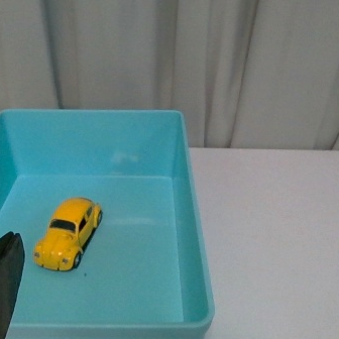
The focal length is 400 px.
Prompt: How far is it, along the gripper's heading, from the fingertips to the bin at (196, 237)?
(A) 116 mm
(B) 165 mm
(C) 237 mm
Response: B

Prompt: Left or right of the claw is the bin at (196, 237)?
(A) left
(B) right
Response: B

